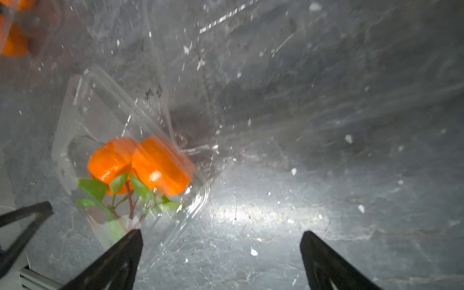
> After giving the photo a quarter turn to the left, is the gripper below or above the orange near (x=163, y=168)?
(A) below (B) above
B
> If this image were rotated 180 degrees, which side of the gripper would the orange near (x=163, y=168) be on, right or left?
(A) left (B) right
B
